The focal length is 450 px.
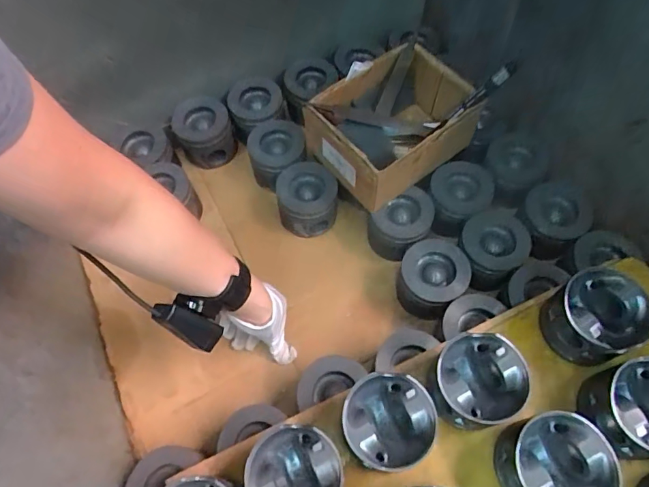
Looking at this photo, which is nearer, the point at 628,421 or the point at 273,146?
the point at 628,421

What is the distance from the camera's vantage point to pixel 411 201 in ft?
2.174

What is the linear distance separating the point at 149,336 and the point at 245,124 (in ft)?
1.160

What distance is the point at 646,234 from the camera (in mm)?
577

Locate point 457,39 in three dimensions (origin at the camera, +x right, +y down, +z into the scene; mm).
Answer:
(252, -387, 865)

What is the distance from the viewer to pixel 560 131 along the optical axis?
67.6cm

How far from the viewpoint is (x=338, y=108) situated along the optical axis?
63.8cm

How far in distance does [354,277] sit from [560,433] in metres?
0.329

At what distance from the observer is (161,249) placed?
364 millimetres

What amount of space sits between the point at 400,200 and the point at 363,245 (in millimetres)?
91

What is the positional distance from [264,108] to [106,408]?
502 mm

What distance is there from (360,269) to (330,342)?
118mm

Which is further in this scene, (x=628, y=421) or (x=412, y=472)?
(x=412, y=472)

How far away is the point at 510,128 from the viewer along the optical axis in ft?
2.371

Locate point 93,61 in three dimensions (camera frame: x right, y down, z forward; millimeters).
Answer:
(-326, -257, 640)

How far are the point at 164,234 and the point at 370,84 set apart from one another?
0.457m

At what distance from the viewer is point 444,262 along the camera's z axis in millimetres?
609

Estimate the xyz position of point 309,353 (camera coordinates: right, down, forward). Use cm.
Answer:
(-2.1, 15.4, 63.5)

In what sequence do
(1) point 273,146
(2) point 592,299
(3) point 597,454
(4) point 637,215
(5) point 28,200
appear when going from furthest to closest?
1. (1) point 273,146
2. (4) point 637,215
3. (2) point 592,299
4. (3) point 597,454
5. (5) point 28,200

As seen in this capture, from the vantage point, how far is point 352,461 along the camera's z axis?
0.479 metres

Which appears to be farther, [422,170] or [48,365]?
[422,170]

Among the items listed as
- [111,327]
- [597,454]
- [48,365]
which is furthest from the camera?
[111,327]

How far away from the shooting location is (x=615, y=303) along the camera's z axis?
0.507 metres
